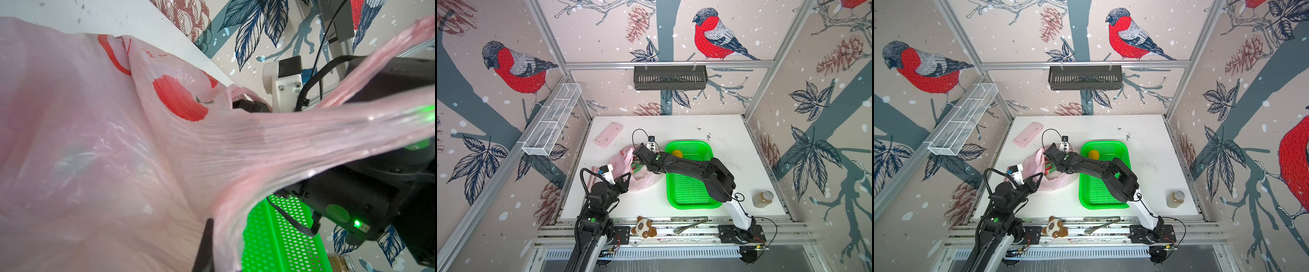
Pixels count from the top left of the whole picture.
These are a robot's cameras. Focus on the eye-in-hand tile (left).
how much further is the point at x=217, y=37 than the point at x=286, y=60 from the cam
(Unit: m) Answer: 0.377 m
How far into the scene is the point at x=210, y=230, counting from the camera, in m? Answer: 0.081 m
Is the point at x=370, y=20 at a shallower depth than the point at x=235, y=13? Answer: Nope
